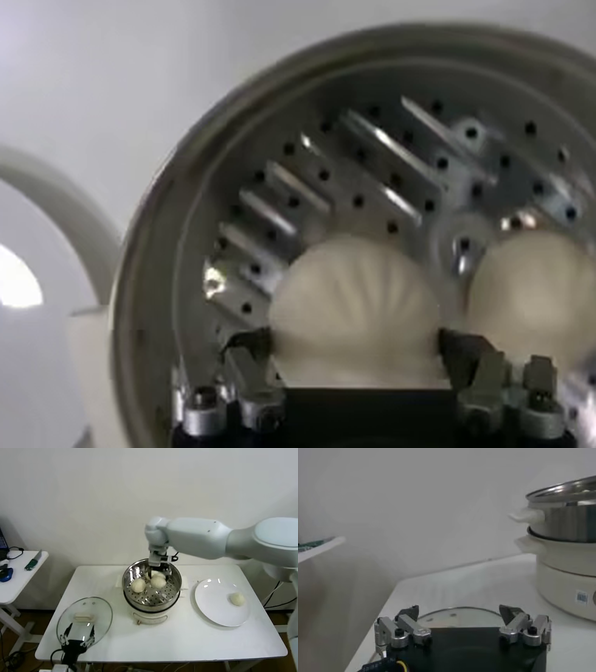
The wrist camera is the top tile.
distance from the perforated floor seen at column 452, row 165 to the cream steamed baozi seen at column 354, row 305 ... 11.1 cm
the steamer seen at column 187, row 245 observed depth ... 30.0 cm
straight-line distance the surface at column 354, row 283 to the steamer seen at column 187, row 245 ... 11.6 cm
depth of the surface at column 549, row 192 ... 28.1 cm
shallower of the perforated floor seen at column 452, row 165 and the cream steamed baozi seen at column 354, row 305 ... the cream steamed baozi
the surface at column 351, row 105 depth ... 28.4 cm
